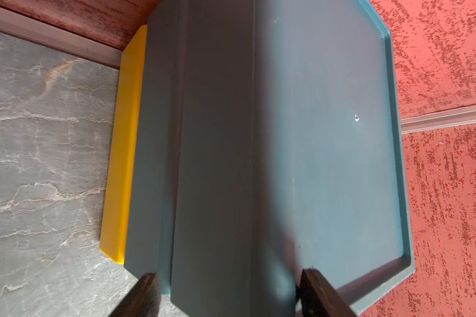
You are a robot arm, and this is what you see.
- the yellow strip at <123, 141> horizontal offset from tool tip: Left 9.7 centimeters.
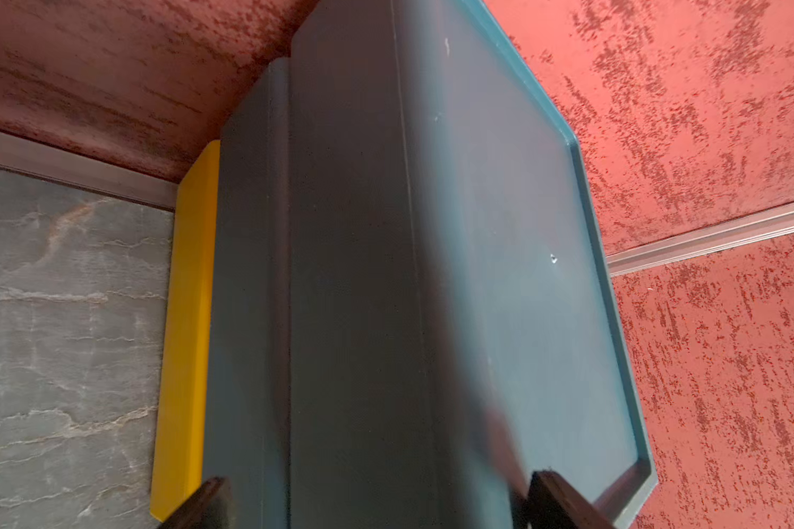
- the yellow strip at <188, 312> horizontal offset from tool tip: Left 10.9 centimeters.
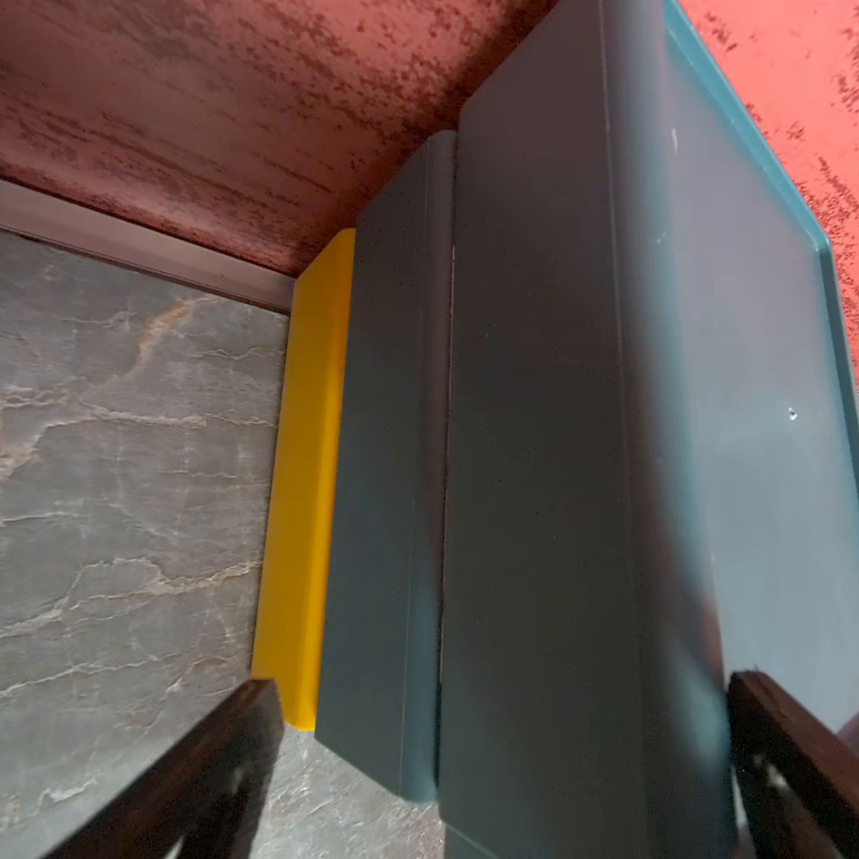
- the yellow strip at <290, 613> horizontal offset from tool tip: Left 8.7 centimeters.
